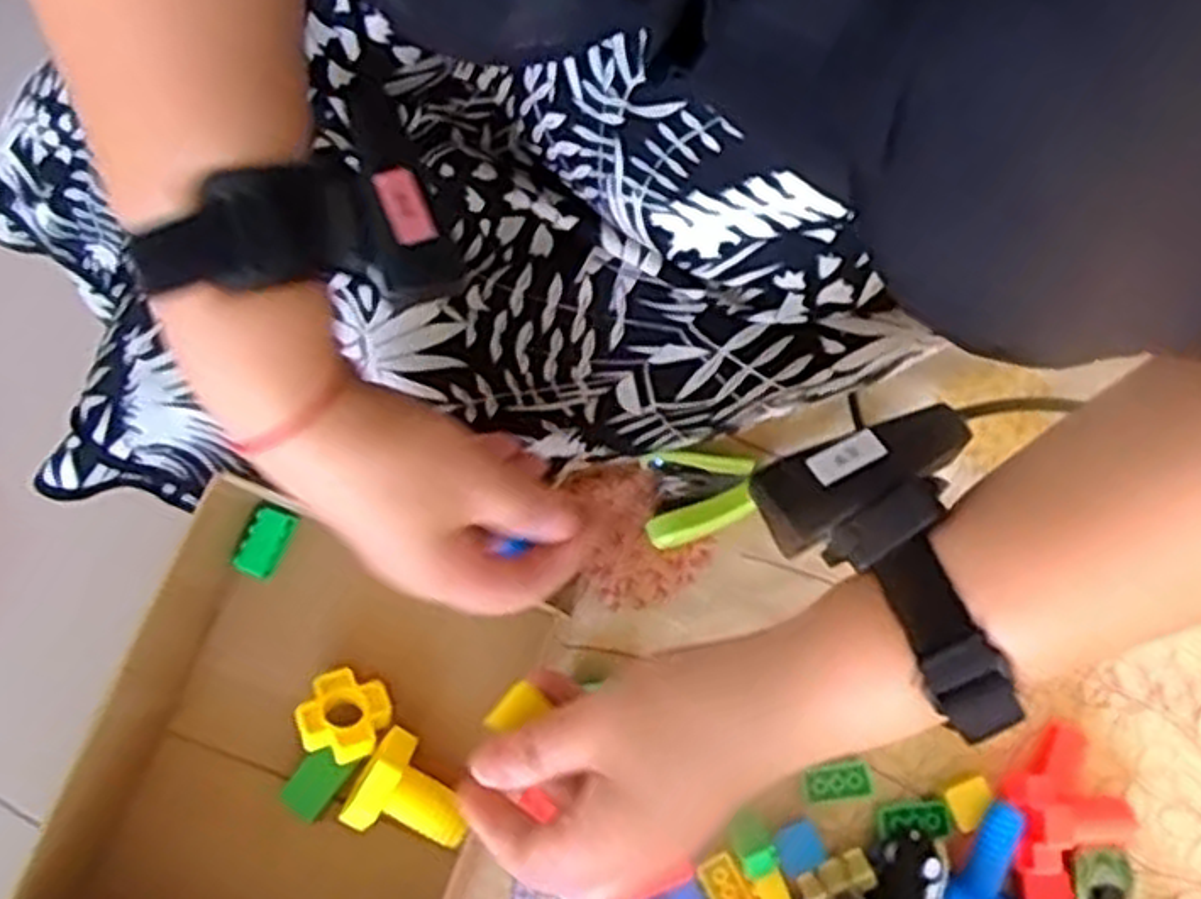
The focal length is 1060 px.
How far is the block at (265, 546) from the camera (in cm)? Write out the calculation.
Endpoints: (280, 505), (245, 576)
True span ≈ 3.8 cm
Apparent span = √((280 - 245)² + (576 - 505)²) = 79 px
Distance = focal length · true span / apparent span = 1060 · 3.8 / 79 = 51.0 cm
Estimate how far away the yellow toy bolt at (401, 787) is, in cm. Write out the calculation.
Endpoints: (356, 778), (463, 838)
True span ≈ 5.6 cm
Apparent span = √((463 - 356)² + (838 - 778)²) = 123 px
Distance = focal length · true span / apparent span = 1060 · 5.6 / 123 = 48.3 cm
